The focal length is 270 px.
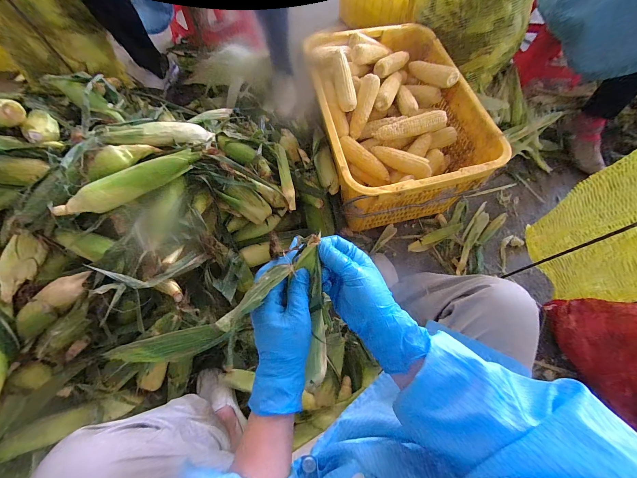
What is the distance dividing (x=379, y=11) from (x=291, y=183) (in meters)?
1.023

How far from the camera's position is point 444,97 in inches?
34.07

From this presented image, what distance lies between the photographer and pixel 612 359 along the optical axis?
0.669 meters

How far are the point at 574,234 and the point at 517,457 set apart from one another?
68.3cm

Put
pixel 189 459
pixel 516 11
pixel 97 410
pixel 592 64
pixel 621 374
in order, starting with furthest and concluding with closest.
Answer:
pixel 592 64
pixel 516 11
pixel 621 374
pixel 97 410
pixel 189 459

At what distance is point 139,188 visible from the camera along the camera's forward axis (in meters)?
0.565

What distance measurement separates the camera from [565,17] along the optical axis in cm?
101.9

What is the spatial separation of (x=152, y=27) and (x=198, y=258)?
3.616 feet

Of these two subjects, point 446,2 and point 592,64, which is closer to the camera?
point 446,2

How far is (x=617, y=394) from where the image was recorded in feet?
2.286

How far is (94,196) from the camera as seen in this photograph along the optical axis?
518 mm

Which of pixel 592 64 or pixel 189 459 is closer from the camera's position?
pixel 189 459

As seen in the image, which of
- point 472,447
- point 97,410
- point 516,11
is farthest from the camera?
point 516,11

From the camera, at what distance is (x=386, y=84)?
807 mm

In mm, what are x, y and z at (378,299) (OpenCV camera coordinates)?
(63, 63, 284)

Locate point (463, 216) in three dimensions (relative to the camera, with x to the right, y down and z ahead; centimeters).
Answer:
(49.4, -7.6, 93.3)

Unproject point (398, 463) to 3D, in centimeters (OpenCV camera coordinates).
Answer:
(9.6, 27.0, 33.0)

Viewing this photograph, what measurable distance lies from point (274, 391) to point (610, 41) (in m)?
1.469

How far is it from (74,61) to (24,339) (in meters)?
0.974

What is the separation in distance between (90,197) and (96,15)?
0.823 metres

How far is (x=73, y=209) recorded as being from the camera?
0.524 metres

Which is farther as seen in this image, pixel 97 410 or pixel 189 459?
pixel 97 410

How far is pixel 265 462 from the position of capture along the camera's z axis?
0.838ft
